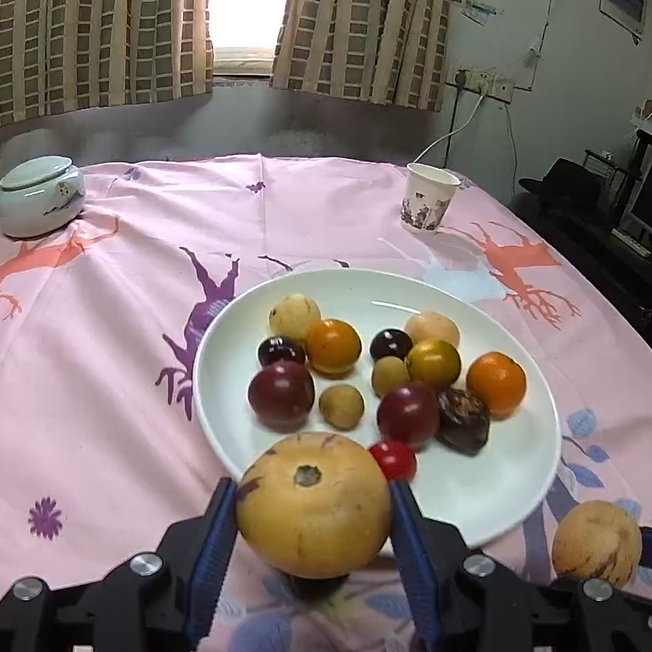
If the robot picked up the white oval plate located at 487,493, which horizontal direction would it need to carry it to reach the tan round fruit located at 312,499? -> Left.
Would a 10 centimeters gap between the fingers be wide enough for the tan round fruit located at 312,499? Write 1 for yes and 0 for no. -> 1
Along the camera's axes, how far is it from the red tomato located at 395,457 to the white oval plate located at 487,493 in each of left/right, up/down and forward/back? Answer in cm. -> Right by 6.6 centimeters; down by 2.9 centimeters; forward by 1.6 centimeters.
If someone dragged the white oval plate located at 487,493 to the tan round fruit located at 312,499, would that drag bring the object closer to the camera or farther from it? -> Closer.
